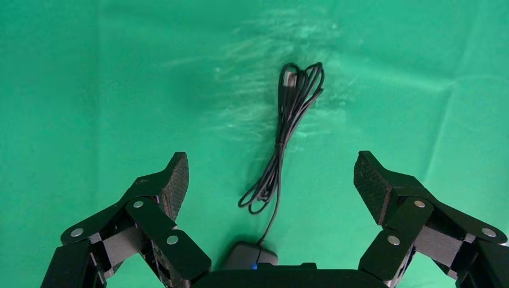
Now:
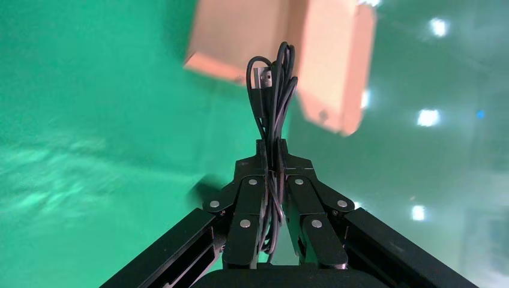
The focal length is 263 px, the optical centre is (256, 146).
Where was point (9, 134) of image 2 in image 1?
[222, 21]
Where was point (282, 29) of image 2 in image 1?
out of view
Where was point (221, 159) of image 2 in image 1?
[485, 49]
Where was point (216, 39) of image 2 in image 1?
out of view
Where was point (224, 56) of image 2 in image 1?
out of view
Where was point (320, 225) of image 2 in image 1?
on the gripper
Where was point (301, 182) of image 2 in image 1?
on the gripper
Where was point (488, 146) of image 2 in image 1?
out of view
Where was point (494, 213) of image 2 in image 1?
out of view
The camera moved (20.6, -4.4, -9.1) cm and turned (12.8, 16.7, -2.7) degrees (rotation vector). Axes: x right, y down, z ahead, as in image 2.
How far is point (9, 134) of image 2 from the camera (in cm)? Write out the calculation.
Same point in image 1: (222, 21)
Lens distortion: small
Without the rotation = (222, 21) rotated by (-12.8, -16.7, 2.7) degrees = (149, 77)
Disparity in x = 149 − 9 = 140 px
Pixels from centre = 149 − 256 = -107 px
Depth = (focal length × move right − pixels from centre × move ahead) ÷ disparity = (263 × 20.6 − (-107) × (-9.1)) ÷ 140 = (5417.8 − 973.7) ÷ 140 = 4444.1 ÷ 140 = 31.7 cm
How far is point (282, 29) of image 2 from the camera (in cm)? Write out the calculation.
Same point in image 1: out of view, so can't triangulate
Depth by eye ≈ 46.6 cm
